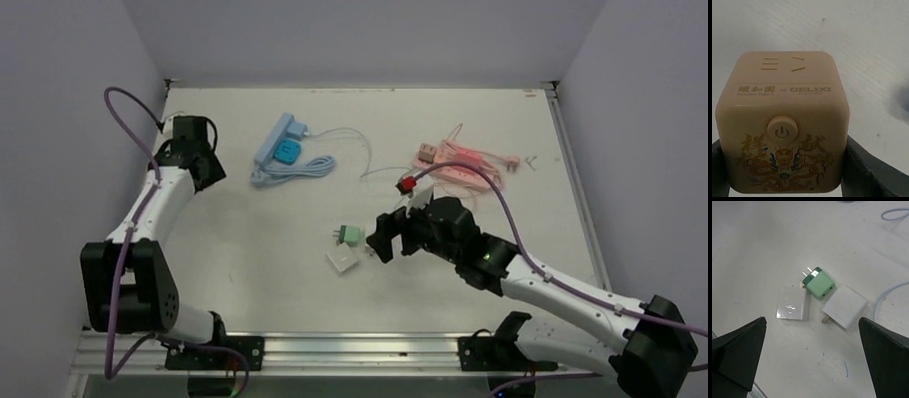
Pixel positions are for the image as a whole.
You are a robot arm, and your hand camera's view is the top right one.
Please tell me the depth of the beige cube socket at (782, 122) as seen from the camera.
100 millimetres
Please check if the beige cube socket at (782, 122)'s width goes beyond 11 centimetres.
no
